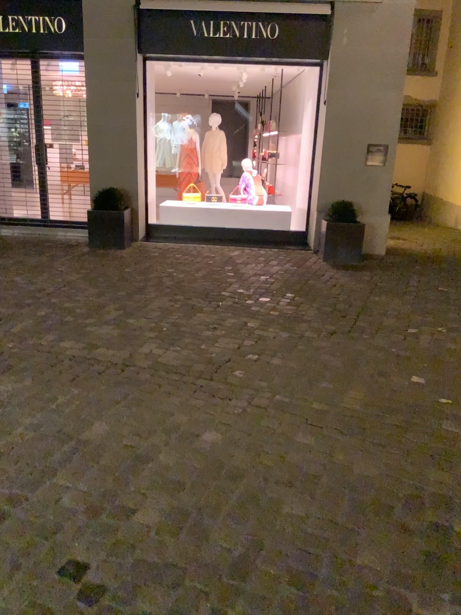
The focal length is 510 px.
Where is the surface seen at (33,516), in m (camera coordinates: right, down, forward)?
(-0.74, 0.82, 1.93)

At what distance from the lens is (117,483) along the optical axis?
7.03 ft

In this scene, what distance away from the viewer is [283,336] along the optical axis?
13.0 ft

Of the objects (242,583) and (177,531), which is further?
(177,531)

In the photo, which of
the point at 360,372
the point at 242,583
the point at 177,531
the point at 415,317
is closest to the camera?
the point at 242,583

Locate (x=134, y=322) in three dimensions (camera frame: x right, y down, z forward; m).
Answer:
(-0.78, 0.17, 4.19)

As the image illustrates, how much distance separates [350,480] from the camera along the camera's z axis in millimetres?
2246

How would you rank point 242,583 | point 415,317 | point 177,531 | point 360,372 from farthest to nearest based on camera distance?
1. point 415,317
2. point 360,372
3. point 177,531
4. point 242,583

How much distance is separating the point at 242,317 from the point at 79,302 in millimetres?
1503

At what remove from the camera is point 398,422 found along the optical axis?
9.04 feet

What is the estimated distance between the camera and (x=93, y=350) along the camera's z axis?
357cm

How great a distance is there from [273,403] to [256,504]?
0.92m

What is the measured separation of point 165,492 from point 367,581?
840mm

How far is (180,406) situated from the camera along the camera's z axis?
285 centimetres

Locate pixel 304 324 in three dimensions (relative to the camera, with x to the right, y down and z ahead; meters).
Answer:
(0.63, 0.20, 4.23)

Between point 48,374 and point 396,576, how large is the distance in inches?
89.4

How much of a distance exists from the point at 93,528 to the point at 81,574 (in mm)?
210

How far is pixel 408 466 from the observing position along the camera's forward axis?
7.77ft

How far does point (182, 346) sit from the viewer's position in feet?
12.2

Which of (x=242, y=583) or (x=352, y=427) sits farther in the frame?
(x=352, y=427)

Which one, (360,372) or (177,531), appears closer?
(177,531)

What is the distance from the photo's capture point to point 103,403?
2.82 meters

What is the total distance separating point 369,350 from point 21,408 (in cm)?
237
